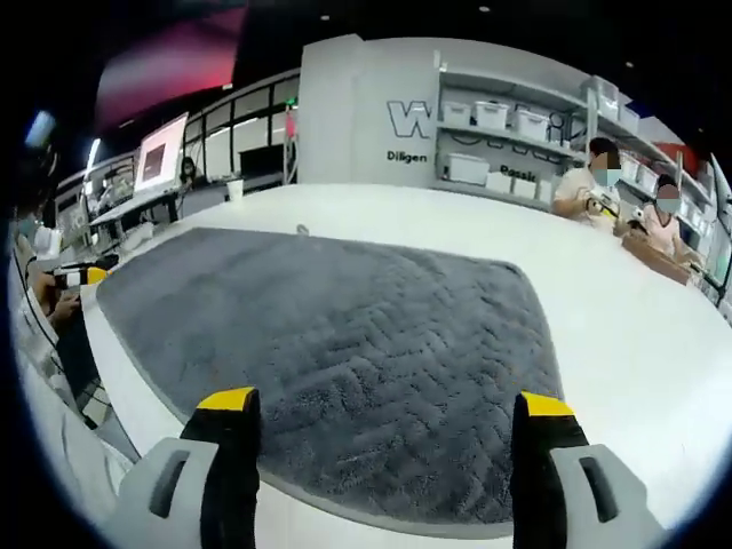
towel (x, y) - 343,343
